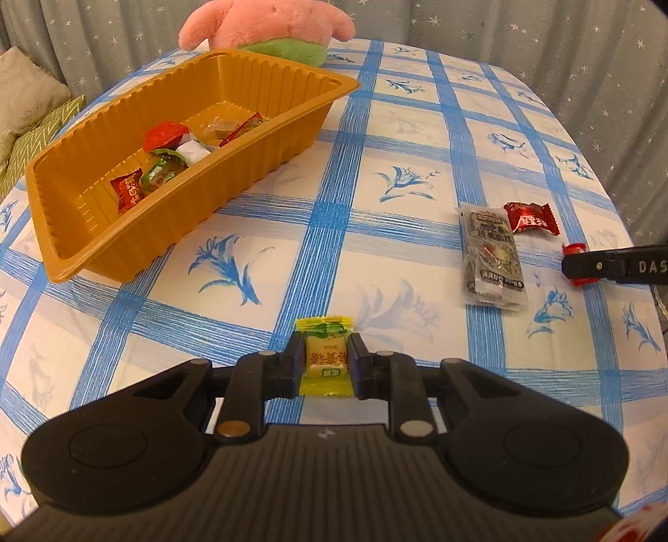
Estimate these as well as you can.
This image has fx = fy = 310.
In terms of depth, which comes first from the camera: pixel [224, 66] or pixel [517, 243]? pixel [517, 243]
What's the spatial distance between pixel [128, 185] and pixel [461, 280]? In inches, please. 11.0 inches
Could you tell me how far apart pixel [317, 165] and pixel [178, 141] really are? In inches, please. 5.4 inches
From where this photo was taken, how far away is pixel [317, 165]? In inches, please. 10.6 inches
